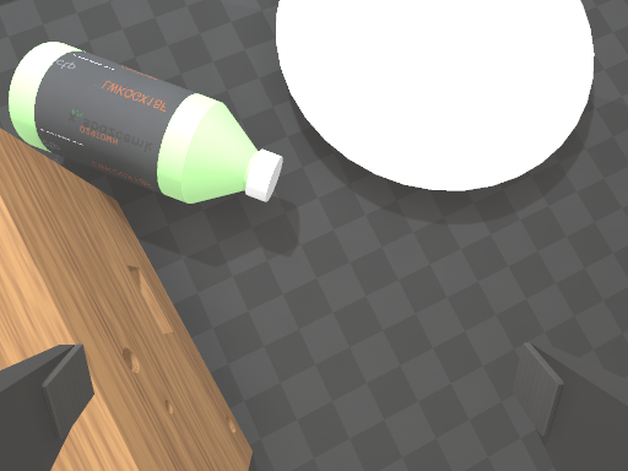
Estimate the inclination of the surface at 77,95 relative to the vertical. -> about 84°
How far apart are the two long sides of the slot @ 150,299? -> about 19 mm
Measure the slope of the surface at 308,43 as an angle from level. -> about 25°
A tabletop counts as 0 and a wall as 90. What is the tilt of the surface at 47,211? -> about 90°
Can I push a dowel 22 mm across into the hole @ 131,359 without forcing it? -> no
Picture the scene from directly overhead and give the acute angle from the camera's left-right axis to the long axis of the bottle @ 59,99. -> about 20°
